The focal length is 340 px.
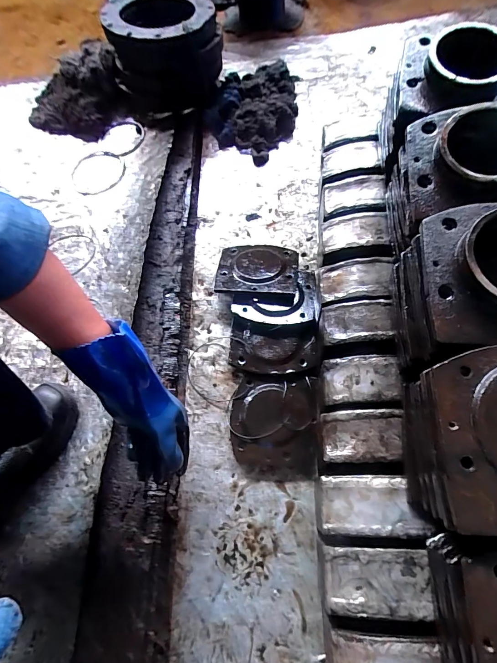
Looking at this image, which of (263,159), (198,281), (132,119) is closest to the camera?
(198,281)

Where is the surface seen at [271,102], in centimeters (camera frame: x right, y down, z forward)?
(6.9, -65.2, 101.1)

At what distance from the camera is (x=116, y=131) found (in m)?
1.077

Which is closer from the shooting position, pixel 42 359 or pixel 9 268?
pixel 9 268

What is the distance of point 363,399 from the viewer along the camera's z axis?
41.3 cm

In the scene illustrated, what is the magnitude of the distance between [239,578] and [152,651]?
5.60 inches

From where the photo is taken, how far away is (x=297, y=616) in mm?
463

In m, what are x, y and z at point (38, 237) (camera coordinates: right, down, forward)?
(-0.210, -0.093, 0.362)

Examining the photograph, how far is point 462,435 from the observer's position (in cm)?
26.5

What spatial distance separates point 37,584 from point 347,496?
1.514 feet

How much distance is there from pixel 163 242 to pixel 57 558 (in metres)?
0.600

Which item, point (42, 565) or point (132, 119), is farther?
point (132, 119)

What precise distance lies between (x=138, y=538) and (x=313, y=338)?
425mm

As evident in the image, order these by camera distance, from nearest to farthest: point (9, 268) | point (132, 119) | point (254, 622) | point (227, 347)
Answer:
point (9, 268) < point (254, 622) < point (227, 347) < point (132, 119)

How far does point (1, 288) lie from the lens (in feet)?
1.141

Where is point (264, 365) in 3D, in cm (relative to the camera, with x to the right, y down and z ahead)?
(3.1, 6.2, 60.4)

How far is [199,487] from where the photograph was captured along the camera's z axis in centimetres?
53.6

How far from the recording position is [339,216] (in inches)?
21.56

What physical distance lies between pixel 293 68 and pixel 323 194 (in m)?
0.874

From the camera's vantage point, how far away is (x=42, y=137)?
1.099m

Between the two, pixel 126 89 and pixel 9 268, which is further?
pixel 126 89

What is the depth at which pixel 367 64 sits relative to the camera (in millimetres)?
1151

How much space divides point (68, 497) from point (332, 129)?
794 mm
